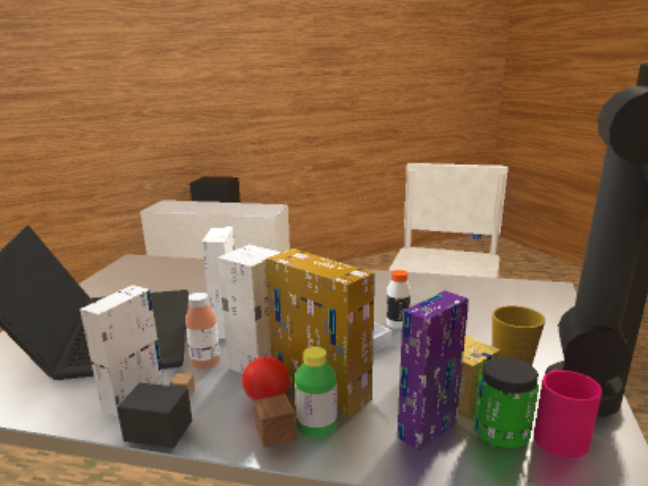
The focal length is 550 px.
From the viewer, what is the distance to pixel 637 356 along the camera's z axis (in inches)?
99.14

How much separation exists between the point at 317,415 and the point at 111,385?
0.295 metres

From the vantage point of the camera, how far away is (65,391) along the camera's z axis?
83.5 centimetres

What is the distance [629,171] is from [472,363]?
304 millimetres

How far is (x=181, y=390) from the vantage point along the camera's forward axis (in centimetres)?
73.7

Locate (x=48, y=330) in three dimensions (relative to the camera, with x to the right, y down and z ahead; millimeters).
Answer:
(-477, 151, 925)

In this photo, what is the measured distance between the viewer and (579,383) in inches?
28.20

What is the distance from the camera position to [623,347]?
0.727 m

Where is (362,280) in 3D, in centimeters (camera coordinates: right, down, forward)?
(4.9, 5.1, 72.3)

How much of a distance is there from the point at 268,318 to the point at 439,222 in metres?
1.789

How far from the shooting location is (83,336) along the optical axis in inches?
38.72

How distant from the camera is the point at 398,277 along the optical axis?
3.277 feet

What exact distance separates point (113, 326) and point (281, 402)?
254 millimetres

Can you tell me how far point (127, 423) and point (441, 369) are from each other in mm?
418

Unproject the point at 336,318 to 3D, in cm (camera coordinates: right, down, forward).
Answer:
(1.6, 10.2, 73.1)

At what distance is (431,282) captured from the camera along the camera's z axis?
1232 millimetres

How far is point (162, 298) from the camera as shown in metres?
1.143
